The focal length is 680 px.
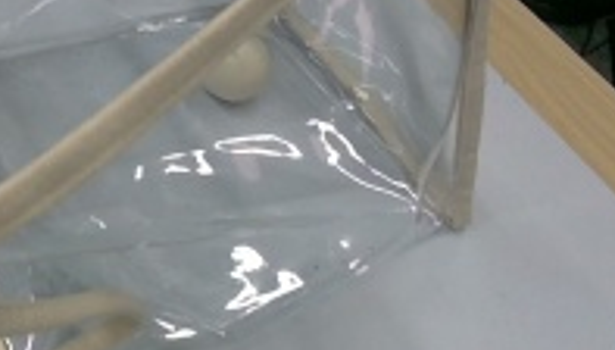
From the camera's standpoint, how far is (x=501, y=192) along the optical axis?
39.2cm

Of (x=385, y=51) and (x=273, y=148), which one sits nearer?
(x=273, y=148)

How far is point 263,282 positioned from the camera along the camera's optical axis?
1.060ft

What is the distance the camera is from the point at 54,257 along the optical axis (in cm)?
30.9

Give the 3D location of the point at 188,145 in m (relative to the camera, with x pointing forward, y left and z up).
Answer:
(0.369, 0.065, 0.016)

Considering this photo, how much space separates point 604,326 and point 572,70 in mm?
221

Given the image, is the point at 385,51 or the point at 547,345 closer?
the point at 547,345

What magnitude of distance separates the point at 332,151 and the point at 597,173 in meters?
0.177

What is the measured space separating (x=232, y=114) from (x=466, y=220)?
0.141 m

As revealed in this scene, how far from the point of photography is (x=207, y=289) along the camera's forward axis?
31.5 centimetres

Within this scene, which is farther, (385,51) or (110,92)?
(385,51)

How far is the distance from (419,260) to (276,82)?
0.139m

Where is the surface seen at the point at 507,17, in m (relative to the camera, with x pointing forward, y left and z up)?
(0.529, -0.146, 0.115)

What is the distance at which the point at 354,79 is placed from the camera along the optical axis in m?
0.425

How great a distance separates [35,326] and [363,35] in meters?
0.313

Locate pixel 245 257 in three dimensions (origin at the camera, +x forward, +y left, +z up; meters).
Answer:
(0.330, 0.031, -0.041)

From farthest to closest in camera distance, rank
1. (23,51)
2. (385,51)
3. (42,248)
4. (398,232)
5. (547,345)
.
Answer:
(385,51)
(23,51)
(398,232)
(547,345)
(42,248)

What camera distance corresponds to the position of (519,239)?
37.2cm

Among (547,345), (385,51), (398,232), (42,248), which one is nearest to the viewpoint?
(42,248)

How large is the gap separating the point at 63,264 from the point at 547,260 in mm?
247

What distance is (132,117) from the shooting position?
0.147m

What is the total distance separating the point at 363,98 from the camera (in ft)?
1.365

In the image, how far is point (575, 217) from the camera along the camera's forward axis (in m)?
0.390
